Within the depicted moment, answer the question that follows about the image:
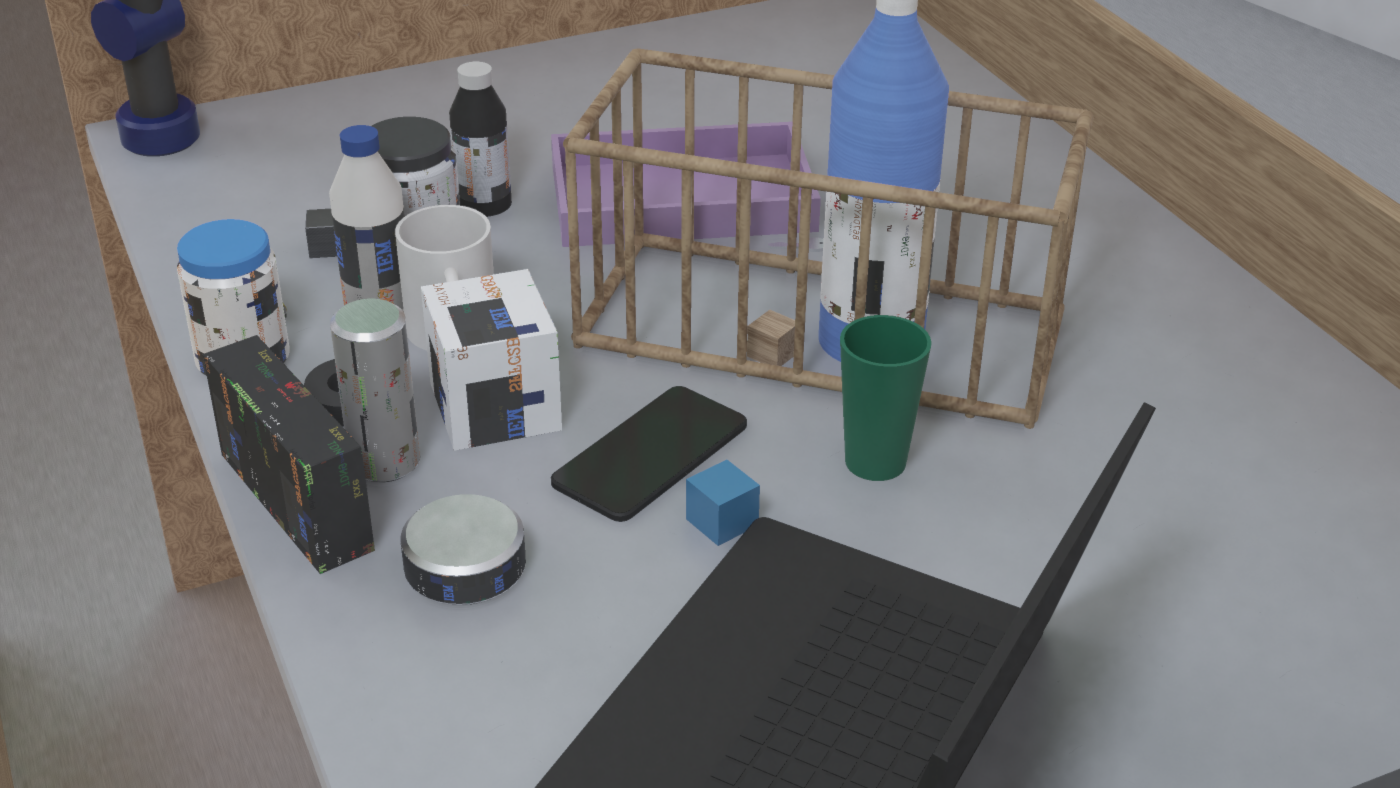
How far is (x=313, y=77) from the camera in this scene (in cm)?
186.7

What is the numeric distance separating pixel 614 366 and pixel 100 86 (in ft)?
2.203

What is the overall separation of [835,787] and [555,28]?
1098 mm

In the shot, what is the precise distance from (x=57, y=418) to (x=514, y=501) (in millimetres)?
1332

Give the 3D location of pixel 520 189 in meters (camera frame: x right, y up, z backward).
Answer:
(-0.169, 0.192, -1.695)

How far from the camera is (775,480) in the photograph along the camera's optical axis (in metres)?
1.346

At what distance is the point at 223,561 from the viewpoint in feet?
7.091

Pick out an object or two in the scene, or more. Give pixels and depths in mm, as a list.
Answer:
- box [492,359]: 1334 mm
- can [463,549]: 1228 mm

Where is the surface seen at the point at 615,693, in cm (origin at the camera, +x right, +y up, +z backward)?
(-5.4, -19.2, -115.1)

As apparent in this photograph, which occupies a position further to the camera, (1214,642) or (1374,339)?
(1374,339)

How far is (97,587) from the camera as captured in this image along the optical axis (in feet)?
7.102

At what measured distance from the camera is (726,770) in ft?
3.604

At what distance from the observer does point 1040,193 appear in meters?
1.696

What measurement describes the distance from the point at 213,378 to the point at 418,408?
17.2 centimetres

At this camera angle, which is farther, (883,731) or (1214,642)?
(1214,642)

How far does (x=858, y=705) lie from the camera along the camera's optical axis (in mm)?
1143

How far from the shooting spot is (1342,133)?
3123 millimetres

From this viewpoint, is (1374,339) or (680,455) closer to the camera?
(680,455)
